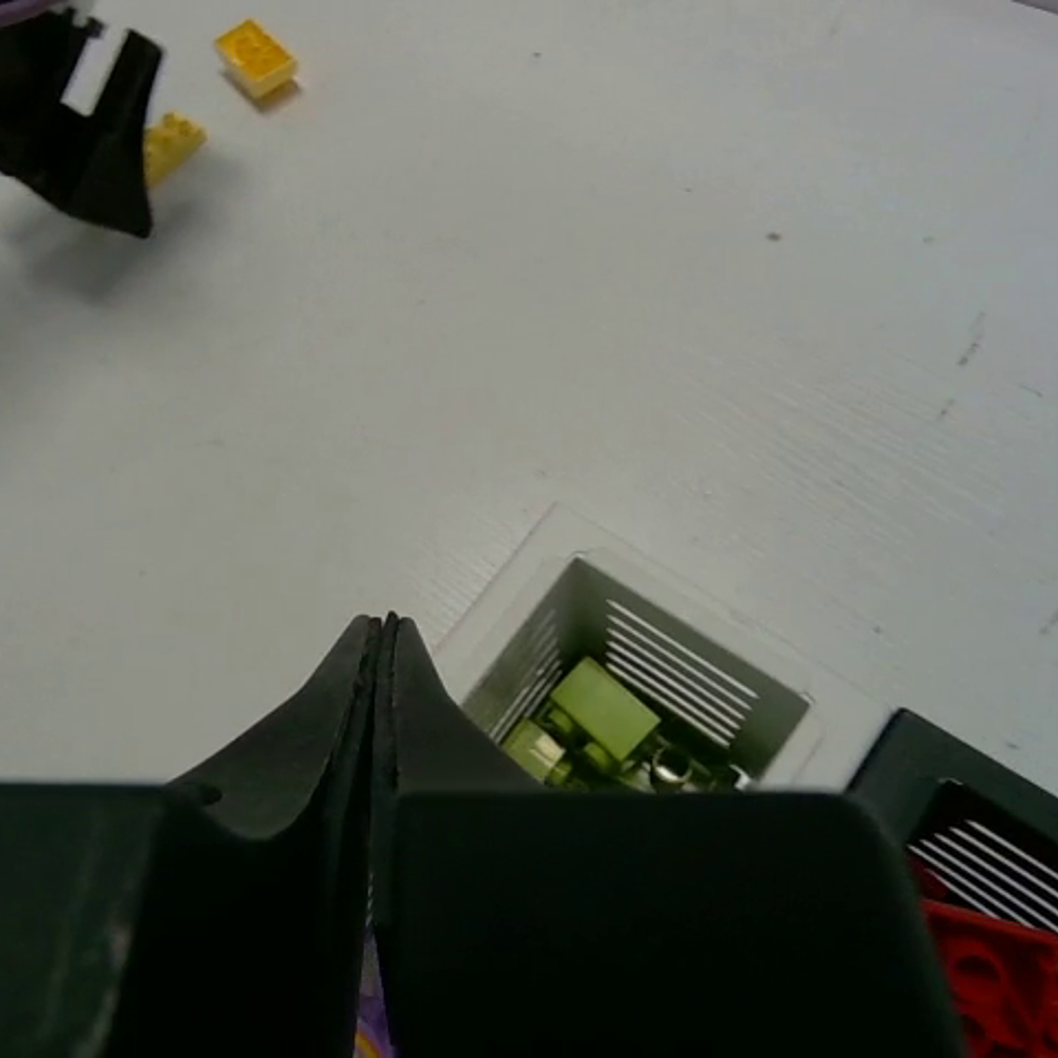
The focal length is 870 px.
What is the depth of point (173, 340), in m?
0.497
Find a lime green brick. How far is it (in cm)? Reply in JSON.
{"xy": [613, 717], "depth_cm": 28.3}
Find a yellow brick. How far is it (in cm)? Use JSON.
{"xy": [261, 67], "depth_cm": 55.9}
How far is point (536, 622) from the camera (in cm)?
25.5
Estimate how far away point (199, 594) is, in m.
0.422
